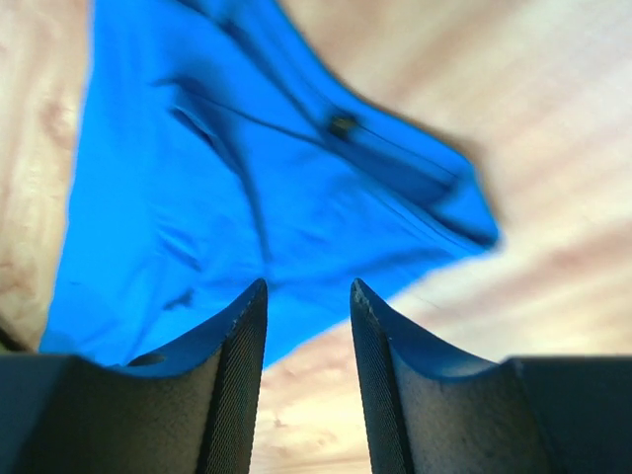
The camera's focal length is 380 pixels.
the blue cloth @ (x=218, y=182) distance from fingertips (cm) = 13.8
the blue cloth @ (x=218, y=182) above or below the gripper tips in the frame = above
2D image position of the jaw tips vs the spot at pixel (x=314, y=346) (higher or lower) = higher
